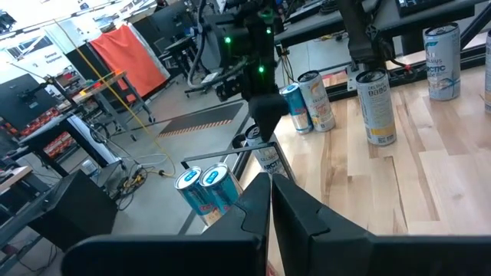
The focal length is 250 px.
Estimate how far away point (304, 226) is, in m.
0.06
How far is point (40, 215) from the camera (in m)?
1.83
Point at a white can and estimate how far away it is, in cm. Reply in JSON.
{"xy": [311, 83], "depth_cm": 58.9}
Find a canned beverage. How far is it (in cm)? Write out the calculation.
Position in the image: (442, 35)
Endpoints: (442, 25), (442, 100)
Apparent size = 100 - 25 = 75 px
True size ~ 15.7 cm
Depth = focal length * true size / apparent size = 250 * 15.7 / 75 = 52.3 cm
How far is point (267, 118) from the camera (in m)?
0.42
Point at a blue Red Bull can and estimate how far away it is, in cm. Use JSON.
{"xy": [195, 195], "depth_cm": 39.8}
